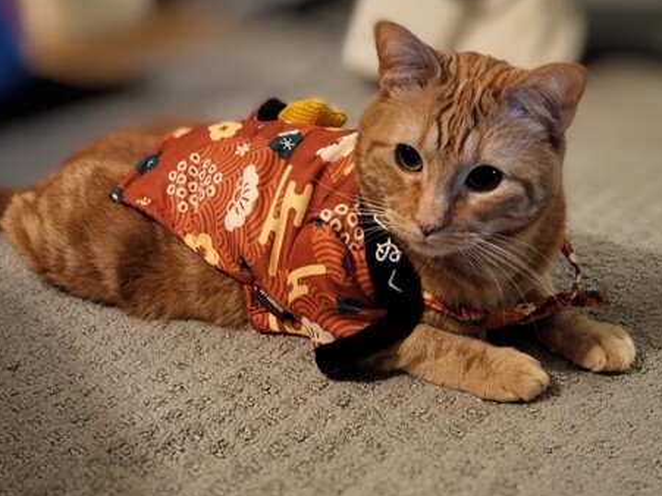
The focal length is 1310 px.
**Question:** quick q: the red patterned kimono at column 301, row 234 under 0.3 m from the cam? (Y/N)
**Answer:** N.

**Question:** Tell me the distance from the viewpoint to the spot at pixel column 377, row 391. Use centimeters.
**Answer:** 68.2 cm.

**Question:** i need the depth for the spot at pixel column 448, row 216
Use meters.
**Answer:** 0.634 m.

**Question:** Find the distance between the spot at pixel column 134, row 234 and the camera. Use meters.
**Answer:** 0.741 m.

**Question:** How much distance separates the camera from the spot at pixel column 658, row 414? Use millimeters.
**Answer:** 663 mm.

